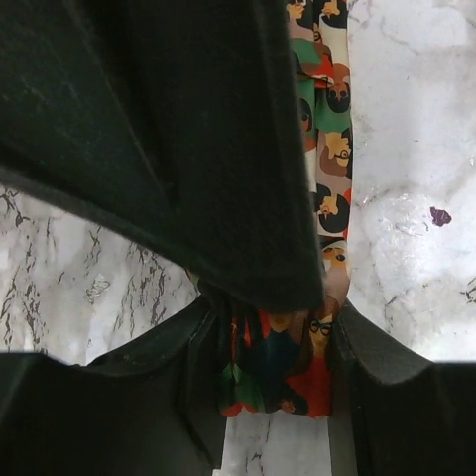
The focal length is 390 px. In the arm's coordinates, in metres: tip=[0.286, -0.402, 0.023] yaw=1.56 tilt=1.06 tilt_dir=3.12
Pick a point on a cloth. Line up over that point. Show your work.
Cloth: pixel (275, 367)
Spot straight below the gripper: (279, 291)
Error right in the image ≈ 0.000 m
Error up in the image ≈ -0.023 m
Image right, in the arm's axes = (cos(yaw), sin(yaw)) = (cos(1.56), sin(1.56)) = (0.011, 1.000)
Image up, in the arm's axes = (-sin(yaw), cos(yaw)) = (-1.000, 0.011)
Move = error right * image right + error up * image up = 0.000 * (0.011, 1.000) + (-0.023) * (-1.000, 0.011) = (0.023, 0.000) m
Target = tip + move = (0.286, -0.402) + (0.023, 0.000) = (0.309, -0.402) m
Distance to move = sqrt(0.023^2 + 0.000^2) = 0.023 m
Lined up already (within 0.02 m)? 0.023 >= 0.02, so no
